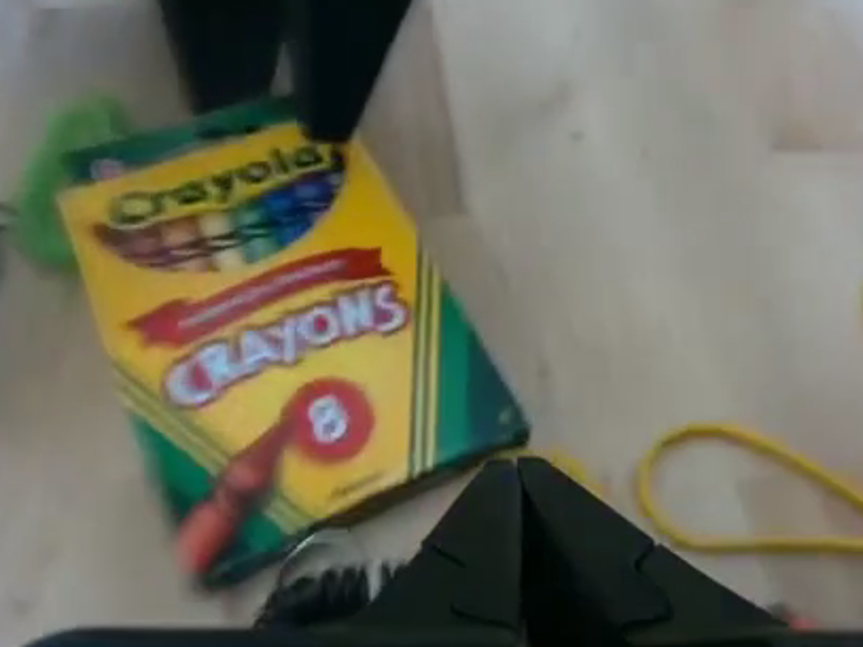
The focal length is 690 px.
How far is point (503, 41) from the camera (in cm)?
21.9
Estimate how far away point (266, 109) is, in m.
0.173
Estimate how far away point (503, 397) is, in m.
0.141
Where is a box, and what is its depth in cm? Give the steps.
Position in the image: (314, 391)
Edges: (119, 384), (416, 243)
Span in the image = sqrt((416 - 119)**2 + (384 - 243)**2) = 329 px
Physical span ~ 6.9 cm
Depth = focal length * physical span / span in the image = 690 * 6.9 / 329 = 14.5 cm
